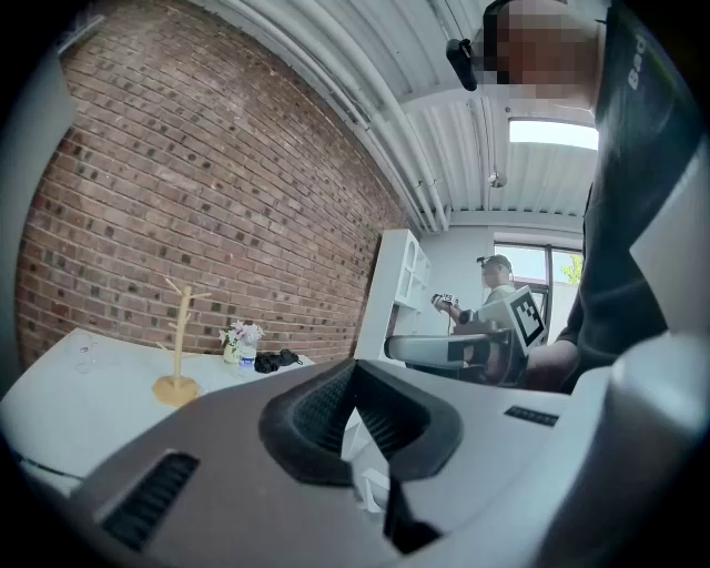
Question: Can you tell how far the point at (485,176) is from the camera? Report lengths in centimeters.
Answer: approximately 159.4 centimeters

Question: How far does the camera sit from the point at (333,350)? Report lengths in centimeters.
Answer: approximately 132.1 centimeters

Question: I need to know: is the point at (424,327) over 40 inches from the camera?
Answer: yes

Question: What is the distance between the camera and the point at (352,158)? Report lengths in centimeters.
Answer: approximately 124.4 centimeters

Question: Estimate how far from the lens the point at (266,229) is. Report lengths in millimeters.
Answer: approximately 809 millimeters

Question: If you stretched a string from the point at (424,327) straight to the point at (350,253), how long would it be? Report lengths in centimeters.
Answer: approximately 149.2 centimeters

